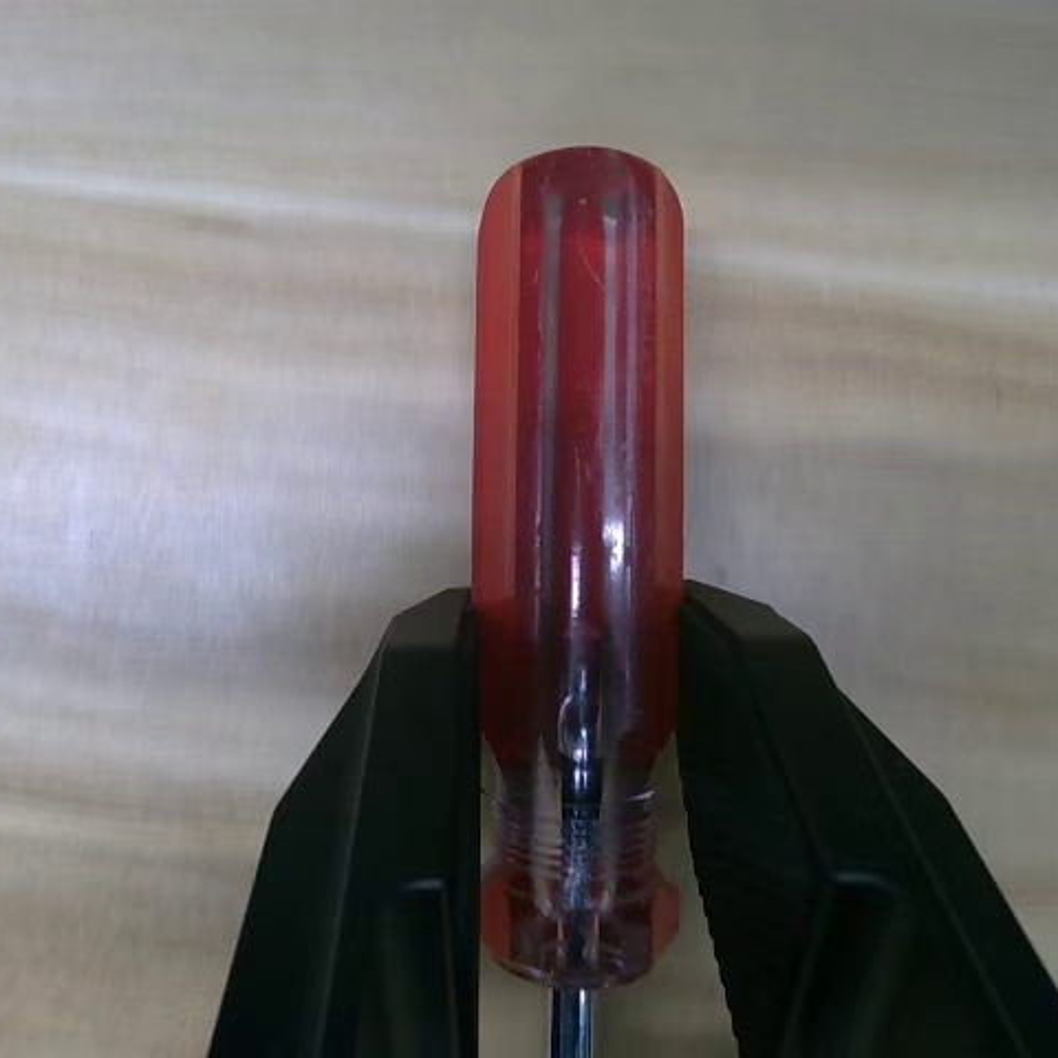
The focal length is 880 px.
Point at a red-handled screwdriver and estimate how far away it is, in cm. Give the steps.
Pixel: (571, 576)
Edge pixels: (473, 581), (682, 584)
Size in pixels = √((682 − 473)² + (584 − 581)²) = 209 px
Real size ≈ 2.2 cm
Distance = focal length × real size / size in pixels = 880 × 2.2 / 209 = 9.3 cm
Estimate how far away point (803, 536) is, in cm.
11.0
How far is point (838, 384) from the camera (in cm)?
11.2
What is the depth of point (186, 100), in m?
0.119
